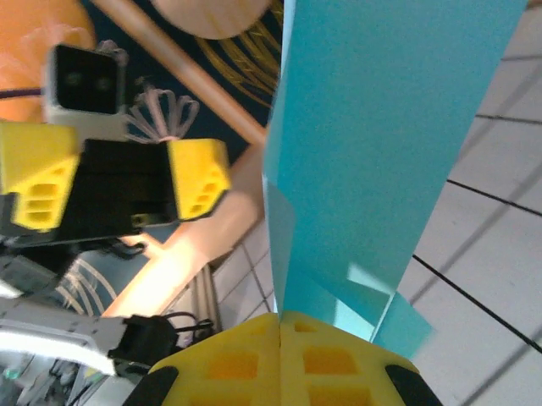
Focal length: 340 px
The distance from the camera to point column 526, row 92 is 15.9 inches.
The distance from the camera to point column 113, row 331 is 17.5 inches.
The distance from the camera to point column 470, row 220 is 14.0 inches.
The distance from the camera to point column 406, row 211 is 4.2 inches.
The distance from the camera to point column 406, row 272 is 14.7 inches.
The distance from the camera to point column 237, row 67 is 26.6 inches.
